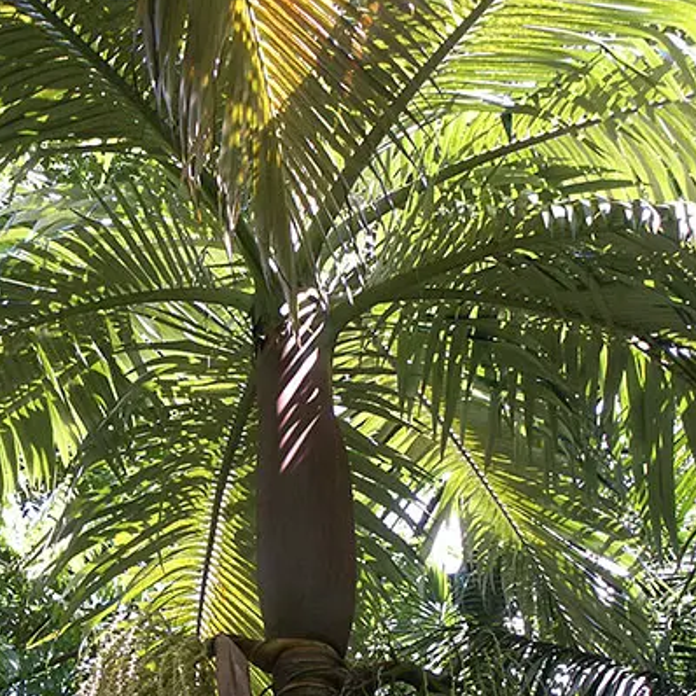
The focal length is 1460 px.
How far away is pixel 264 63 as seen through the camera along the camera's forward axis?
3264 millimetres

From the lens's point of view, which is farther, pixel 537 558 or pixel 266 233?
pixel 537 558

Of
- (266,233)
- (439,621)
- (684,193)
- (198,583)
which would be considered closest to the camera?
(266,233)

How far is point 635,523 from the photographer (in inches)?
215

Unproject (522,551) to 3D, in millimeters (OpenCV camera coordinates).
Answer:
(607, 712, 5129)

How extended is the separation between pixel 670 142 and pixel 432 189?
703mm

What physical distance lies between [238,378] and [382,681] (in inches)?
55.7

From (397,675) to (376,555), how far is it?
1527 mm

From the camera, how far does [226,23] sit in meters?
2.93

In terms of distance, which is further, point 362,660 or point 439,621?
point 439,621

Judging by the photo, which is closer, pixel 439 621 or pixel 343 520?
pixel 343 520

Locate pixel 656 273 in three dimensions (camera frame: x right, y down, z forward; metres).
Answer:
(0.75, -0.18, 3.59)

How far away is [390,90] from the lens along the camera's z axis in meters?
3.59

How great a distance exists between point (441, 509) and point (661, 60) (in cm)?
199

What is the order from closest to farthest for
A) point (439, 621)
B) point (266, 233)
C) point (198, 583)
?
point (266, 233), point (198, 583), point (439, 621)

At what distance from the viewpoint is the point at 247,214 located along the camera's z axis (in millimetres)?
3662

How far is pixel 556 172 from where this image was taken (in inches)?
150

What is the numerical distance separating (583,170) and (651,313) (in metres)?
0.45

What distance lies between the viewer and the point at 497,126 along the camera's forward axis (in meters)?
4.27

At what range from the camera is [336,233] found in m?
3.91

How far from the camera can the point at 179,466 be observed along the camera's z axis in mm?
4578

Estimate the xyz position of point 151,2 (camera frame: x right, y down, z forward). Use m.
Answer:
(-0.41, -0.71, 3.04)

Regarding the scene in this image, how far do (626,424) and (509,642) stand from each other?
3.53ft
